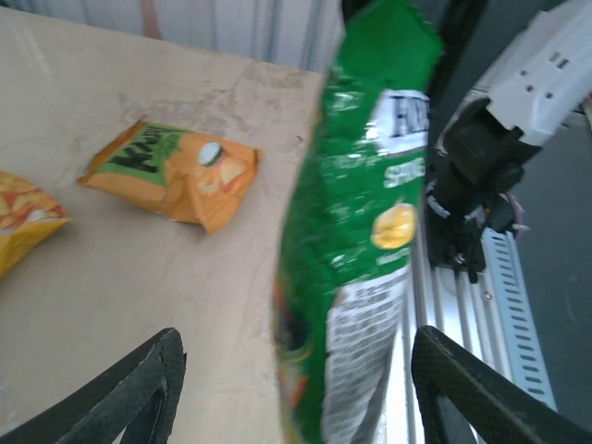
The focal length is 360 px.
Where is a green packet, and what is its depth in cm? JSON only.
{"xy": [350, 224], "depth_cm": 7.6}
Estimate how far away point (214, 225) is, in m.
0.39
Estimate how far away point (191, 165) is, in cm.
41.9
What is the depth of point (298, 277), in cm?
7.9
